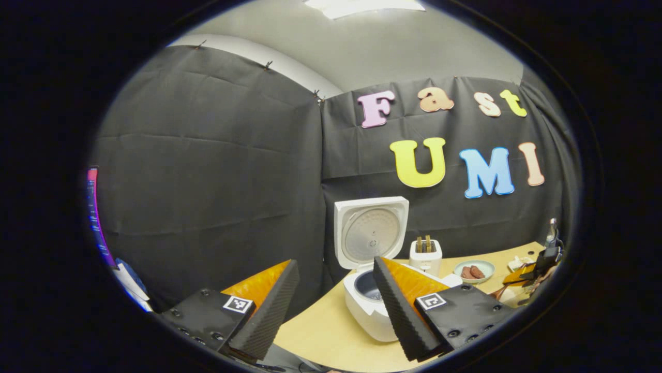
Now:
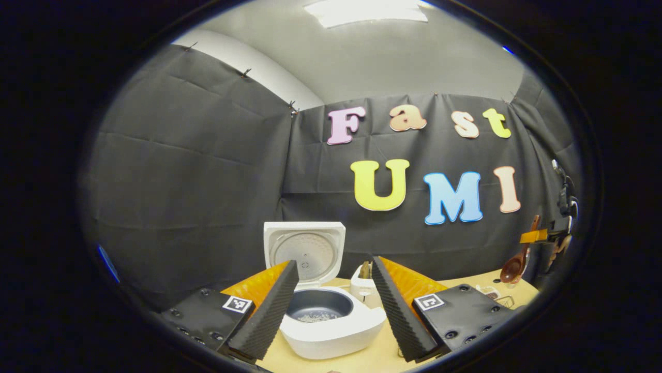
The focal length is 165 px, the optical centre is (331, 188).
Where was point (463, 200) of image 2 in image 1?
[496, 174]
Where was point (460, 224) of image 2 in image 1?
[496, 197]
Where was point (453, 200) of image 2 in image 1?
[488, 174]
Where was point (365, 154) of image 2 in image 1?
[402, 134]
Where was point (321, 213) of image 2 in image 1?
[366, 194]
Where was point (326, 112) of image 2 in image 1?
[354, 97]
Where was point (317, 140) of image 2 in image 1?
[351, 125]
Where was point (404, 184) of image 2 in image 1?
[443, 161]
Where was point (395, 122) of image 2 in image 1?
[425, 103]
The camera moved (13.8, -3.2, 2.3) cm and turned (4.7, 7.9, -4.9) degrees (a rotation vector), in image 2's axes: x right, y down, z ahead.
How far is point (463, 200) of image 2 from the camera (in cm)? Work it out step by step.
In image 1: (496, 174)
Lens distortion: too large to triangulate
Depth by eye ≈ 68.8 cm
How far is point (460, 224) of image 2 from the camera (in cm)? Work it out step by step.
In image 1: (496, 197)
Lens distortion: too large to triangulate
Depth by eye ≈ 67.7 cm
